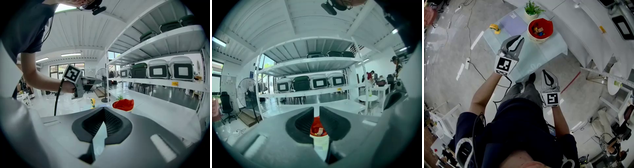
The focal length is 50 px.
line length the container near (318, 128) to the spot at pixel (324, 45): 128.2 cm
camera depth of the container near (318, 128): 29.2 cm
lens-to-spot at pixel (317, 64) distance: 82.7 cm
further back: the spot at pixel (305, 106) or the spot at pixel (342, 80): the spot at pixel (305, 106)
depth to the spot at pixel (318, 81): 82.3 cm
